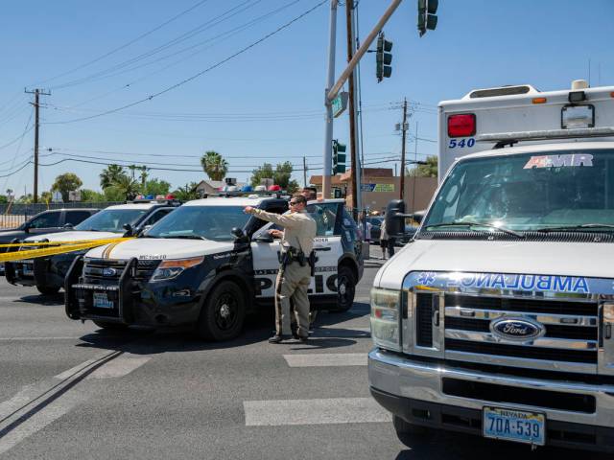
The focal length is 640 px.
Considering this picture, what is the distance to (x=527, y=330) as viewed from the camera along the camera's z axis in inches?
143

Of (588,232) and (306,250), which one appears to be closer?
(588,232)

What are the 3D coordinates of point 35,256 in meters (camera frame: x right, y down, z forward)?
(-4.39, 0.43, 10.33)

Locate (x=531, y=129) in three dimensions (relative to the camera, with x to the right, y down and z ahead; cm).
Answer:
(222, -99, 637)

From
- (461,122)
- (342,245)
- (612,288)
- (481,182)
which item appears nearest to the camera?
(612,288)

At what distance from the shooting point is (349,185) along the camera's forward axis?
69.6 meters

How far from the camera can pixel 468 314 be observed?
3771mm

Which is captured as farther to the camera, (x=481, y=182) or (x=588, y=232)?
(x=481, y=182)

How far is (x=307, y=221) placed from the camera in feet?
26.5

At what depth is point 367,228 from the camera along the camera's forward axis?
80.7 feet

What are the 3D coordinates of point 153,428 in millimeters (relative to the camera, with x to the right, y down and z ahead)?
(-1186, 1543, 4974)

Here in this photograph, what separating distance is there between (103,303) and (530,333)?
5564mm

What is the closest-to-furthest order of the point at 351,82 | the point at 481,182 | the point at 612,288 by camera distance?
the point at 612,288 → the point at 481,182 → the point at 351,82

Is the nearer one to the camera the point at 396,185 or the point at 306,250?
the point at 306,250

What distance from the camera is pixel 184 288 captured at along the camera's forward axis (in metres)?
7.68

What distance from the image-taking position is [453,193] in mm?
5300

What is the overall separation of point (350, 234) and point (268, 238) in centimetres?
240

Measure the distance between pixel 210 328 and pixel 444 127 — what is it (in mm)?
3676

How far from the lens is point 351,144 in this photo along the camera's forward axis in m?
26.7

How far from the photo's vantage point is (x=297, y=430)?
195 inches

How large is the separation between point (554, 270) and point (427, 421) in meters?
1.17

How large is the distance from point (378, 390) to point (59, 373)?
3.98 meters

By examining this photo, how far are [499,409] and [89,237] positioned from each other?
9831mm
